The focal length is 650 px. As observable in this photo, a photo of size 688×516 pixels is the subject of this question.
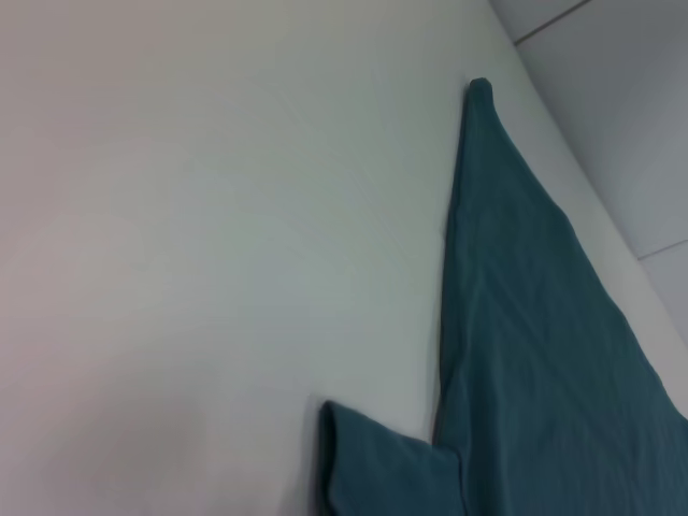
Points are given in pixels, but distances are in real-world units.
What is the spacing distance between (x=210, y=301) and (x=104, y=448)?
61mm

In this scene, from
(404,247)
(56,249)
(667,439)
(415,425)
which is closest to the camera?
(56,249)

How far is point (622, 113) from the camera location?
34.86 inches

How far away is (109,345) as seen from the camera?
173 millimetres

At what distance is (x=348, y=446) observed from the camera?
239 millimetres

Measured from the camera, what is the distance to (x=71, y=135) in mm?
192

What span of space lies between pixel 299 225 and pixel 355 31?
197 millimetres

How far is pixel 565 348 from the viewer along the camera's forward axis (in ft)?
1.676

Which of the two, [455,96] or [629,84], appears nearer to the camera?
[455,96]

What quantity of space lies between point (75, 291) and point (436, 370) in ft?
0.639

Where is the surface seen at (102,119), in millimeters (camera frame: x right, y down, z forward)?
(-73, -44, 205)

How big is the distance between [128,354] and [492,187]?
0.393 metres

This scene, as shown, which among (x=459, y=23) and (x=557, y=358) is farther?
(x=459, y=23)

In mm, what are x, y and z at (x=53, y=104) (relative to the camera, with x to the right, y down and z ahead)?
(-82, -46, 191)

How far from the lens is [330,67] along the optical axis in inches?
14.33

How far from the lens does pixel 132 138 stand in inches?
8.37

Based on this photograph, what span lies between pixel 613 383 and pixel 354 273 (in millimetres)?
387

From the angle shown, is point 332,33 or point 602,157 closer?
point 332,33

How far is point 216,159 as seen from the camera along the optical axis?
245 mm

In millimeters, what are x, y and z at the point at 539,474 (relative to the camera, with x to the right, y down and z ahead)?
(112, 118, 366)

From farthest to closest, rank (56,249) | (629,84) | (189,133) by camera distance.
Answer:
1. (629,84)
2. (189,133)
3. (56,249)

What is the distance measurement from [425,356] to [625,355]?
0.423 m

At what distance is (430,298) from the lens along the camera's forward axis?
0.349 m
